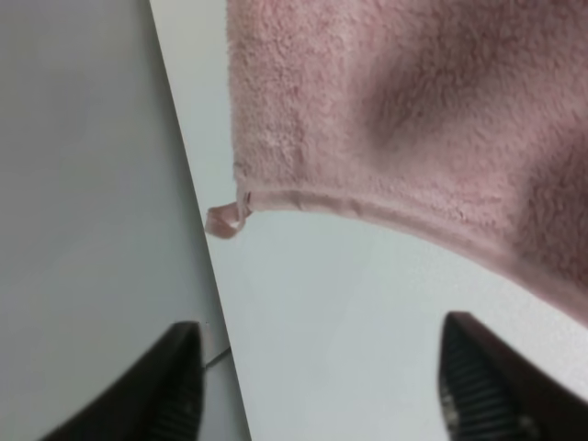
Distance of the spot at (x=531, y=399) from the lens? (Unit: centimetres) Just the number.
8.7
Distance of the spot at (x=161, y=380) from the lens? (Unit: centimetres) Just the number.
9.7
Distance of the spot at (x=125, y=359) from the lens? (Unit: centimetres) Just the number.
25.1
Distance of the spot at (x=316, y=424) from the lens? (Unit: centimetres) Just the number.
25.7
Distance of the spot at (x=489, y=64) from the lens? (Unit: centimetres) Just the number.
12.1
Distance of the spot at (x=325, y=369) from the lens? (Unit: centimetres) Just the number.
23.4
